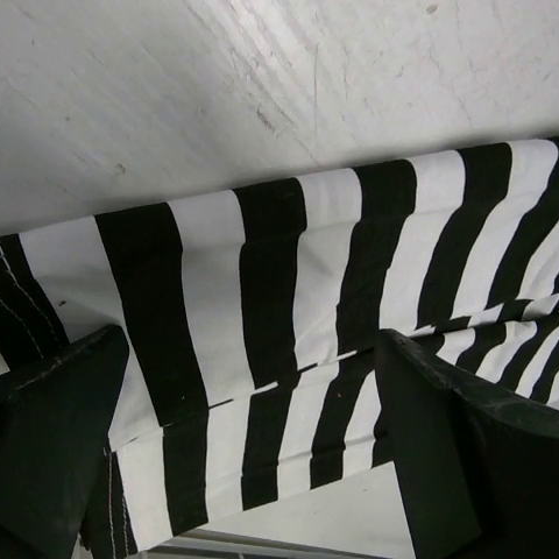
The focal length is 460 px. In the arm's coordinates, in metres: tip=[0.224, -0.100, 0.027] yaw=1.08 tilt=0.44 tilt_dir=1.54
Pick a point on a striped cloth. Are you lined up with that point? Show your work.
Striped cloth: pixel (283, 268)
Where the gripper would land: (236, 317)
Offset right in the image ≈ 0.017 m
Offset up in the image ≈ 0.016 m
Image right, in the arm's axes = (cos(yaw), sin(yaw)) = (cos(1.08), sin(1.08)) = (0.471, 0.882)
Image up, in the arm's axes = (-sin(yaw), cos(yaw)) = (-0.882, 0.471)
Move = offset right × image right + offset up × image up = 0.017 × (0.471, 0.882) + 0.016 × (-0.882, 0.471) = (-0.006, 0.023) m
New position = tip + move = (0.224, -0.100) + (-0.006, 0.023) = (0.218, -0.077) m
Distance to move = √((-0.006)² + 0.023²) = 0.024 m
Lined up (within 0.02 m)? 0.024 ≥ 0.02, so no
